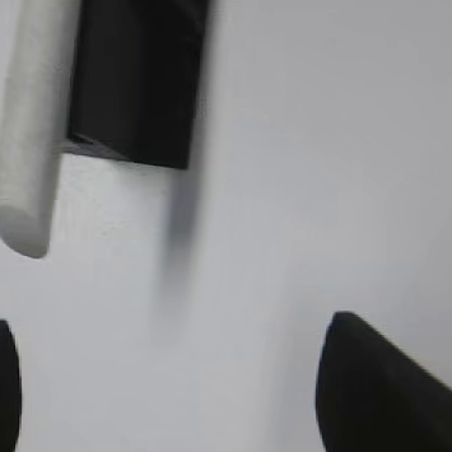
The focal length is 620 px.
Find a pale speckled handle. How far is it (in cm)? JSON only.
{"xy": [40, 77], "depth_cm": 20.9}
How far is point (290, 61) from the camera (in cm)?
34.6
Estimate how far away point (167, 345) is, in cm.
35.8
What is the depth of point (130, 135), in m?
0.336
